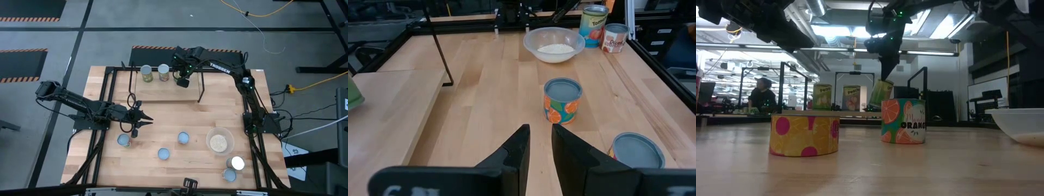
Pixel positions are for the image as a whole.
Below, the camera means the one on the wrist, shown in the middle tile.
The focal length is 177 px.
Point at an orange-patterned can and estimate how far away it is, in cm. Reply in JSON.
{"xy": [563, 102], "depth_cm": 27.7}
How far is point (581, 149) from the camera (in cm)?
7.2
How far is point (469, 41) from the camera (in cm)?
57.1
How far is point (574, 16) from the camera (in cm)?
64.8
